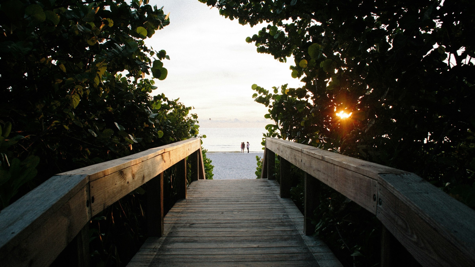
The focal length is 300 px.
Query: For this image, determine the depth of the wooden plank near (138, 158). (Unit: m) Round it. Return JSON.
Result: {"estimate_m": 2.6}
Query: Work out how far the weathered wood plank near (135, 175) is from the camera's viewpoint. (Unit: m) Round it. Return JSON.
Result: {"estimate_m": 2.5}
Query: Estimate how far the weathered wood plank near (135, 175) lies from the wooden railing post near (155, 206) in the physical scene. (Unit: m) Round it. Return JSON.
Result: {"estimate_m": 0.9}
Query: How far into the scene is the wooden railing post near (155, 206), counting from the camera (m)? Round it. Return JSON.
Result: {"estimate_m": 3.3}
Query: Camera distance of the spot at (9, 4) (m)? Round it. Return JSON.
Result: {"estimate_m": 1.7}
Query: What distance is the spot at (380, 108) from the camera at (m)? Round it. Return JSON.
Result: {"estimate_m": 2.7}
